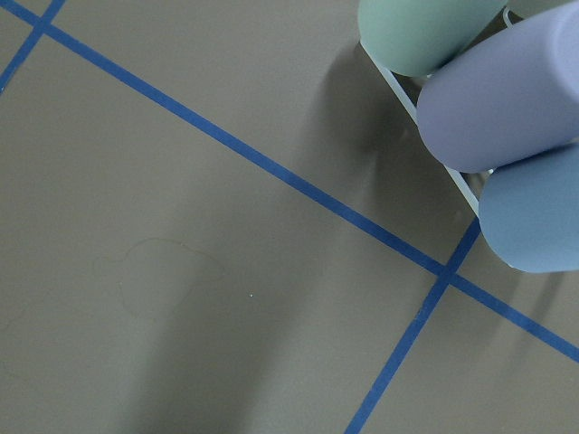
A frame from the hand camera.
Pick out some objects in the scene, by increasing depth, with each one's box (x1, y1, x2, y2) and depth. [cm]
purple cup: [417, 1, 579, 173]; 20.2 cm
blue cup: [479, 145, 579, 273]; 23.3 cm
green cup: [358, 0, 507, 77]; 25.1 cm
white dish rack: [360, 7, 512, 216]; 33.5 cm

